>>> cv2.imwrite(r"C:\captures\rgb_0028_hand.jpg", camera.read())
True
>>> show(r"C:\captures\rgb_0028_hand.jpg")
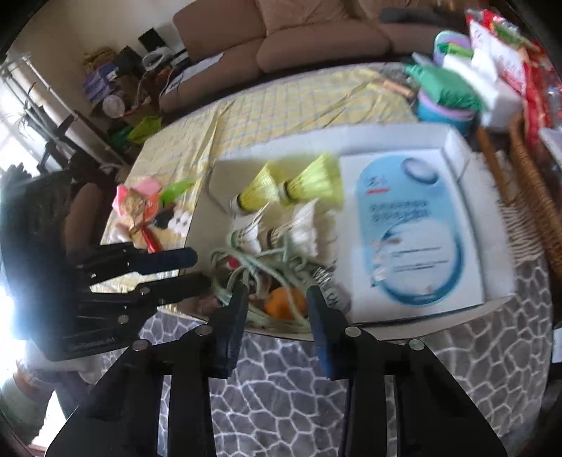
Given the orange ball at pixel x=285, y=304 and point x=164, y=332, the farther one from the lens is point x=164, y=332.
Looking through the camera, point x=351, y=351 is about 2.8 in away.
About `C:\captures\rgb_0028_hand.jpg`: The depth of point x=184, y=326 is 9.6 in.
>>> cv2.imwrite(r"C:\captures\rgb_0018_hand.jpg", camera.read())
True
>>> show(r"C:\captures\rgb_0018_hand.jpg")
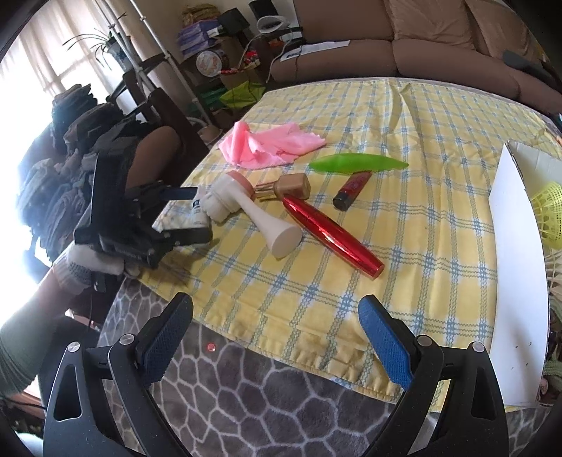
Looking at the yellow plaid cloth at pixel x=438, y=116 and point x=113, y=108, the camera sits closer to the yellow plaid cloth at pixel x=438, y=116.
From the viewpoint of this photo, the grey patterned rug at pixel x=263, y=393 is 4.9 in away.
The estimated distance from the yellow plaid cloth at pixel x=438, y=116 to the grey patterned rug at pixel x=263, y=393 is 15.8 in.
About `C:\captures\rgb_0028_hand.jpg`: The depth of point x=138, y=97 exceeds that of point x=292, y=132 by 26.5 in.
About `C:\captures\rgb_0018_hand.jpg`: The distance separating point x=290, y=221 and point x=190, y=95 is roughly 46.3 in.
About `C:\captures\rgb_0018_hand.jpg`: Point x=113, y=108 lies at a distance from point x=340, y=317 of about 43.8 in.
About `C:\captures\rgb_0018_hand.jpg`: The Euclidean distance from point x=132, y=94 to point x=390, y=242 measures 47.4 in.
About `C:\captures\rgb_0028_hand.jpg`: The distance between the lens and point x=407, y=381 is 2.0 in.
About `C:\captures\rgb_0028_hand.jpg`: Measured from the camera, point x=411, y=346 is 2.5 in away.
